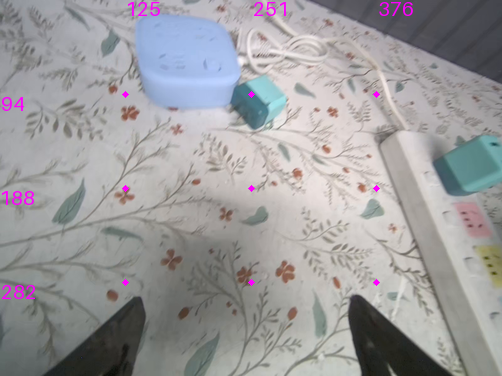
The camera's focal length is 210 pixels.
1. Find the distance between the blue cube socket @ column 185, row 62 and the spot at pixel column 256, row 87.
7.2 centimeters.
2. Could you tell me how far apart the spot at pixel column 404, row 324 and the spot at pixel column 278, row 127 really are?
21.3 centimeters.
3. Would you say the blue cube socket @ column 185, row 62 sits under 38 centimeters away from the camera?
Yes.
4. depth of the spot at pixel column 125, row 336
7.9 centimeters.
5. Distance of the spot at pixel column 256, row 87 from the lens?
21.8 centimeters.
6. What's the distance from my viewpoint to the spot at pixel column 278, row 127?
24.1 centimeters.
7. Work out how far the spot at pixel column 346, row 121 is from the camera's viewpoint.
27.7 centimeters.
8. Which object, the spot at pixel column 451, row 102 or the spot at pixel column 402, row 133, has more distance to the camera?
The spot at pixel column 451, row 102.
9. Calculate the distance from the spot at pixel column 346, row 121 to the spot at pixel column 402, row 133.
6.3 centimeters.
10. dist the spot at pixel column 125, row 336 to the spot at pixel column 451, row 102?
51.9 centimeters.
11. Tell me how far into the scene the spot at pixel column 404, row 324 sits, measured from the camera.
19.0 centimeters.
